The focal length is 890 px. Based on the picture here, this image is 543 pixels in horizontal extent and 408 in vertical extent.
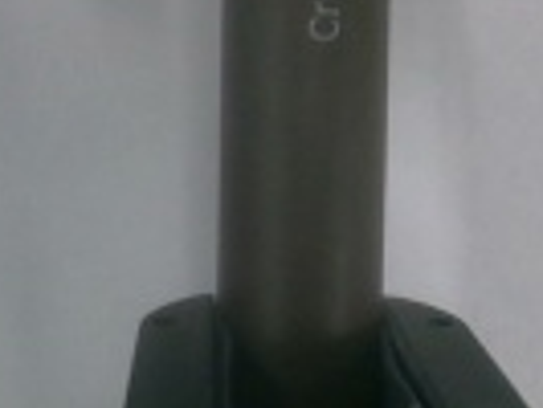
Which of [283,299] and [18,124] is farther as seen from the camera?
[18,124]

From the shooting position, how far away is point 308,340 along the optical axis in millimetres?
82

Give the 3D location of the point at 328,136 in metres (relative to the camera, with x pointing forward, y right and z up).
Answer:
(0.081, 0.005, 0.006)

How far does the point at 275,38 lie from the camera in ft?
0.266

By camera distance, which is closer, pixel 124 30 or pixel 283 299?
pixel 283 299

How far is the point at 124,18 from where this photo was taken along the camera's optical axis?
0.524 ft

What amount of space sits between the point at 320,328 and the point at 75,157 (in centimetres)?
8.8

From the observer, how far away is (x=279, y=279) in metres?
0.081

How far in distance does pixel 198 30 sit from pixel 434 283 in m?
0.060

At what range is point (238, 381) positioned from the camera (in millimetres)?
84

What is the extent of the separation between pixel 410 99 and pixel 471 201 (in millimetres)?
20

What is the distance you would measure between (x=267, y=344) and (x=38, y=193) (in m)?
0.087

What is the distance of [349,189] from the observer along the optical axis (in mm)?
82

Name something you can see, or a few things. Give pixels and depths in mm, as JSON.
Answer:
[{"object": "dark brown cylindrical handle", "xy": [300, 71], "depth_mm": 81}]

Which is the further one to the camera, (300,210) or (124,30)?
(124,30)

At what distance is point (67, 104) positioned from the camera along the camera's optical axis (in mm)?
159

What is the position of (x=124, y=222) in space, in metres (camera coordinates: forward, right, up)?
(0.156, -0.026, -0.003)

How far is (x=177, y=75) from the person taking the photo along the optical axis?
0.158 metres
